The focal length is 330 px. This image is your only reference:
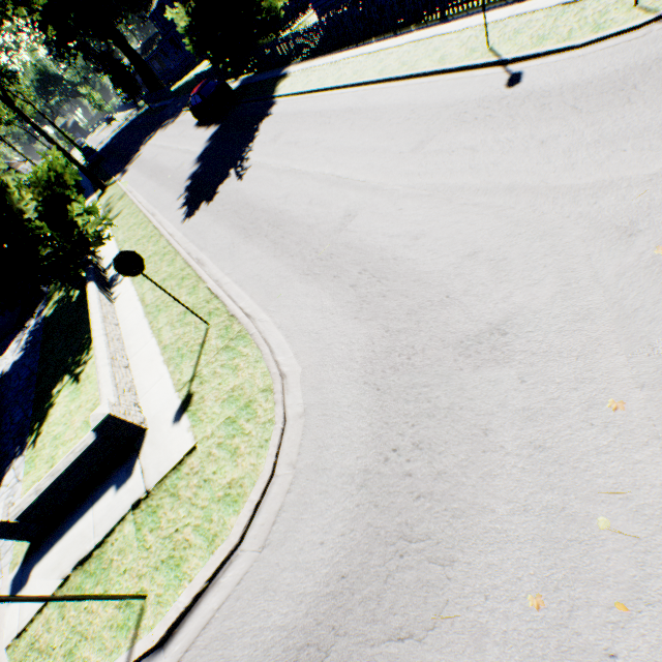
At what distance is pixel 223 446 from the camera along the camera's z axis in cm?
543

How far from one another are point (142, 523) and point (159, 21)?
79914 mm

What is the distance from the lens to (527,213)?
522 cm

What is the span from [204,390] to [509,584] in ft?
18.0

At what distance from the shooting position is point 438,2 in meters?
11.6

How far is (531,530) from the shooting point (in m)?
3.13

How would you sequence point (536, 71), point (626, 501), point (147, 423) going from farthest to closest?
point (536, 71), point (147, 423), point (626, 501)

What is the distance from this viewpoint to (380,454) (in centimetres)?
421

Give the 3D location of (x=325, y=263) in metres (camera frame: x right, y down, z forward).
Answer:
(-0.12, -1.45, 7.09)

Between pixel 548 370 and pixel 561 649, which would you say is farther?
pixel 548 370

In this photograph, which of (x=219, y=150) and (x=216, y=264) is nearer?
(x=216, y=264)

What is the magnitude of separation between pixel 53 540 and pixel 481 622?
737 centimetres

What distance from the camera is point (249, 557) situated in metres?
4.28

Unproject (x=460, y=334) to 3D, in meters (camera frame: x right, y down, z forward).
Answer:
(1.81, 0.05, 4.61)

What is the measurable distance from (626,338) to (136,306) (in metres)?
11.6

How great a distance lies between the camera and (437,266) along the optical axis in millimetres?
5504

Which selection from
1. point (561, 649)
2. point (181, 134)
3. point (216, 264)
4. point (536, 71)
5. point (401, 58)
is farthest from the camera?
point (181, 134)

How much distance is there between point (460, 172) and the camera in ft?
21.6

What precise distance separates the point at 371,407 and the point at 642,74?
7339mm

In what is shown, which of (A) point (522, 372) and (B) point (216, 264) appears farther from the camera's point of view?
(B) point (216, 264)

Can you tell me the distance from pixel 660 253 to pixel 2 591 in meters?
11.6

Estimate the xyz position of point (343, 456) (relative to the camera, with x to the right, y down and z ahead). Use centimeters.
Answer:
(17, 168, 443)

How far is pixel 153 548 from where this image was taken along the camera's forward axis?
196 inches
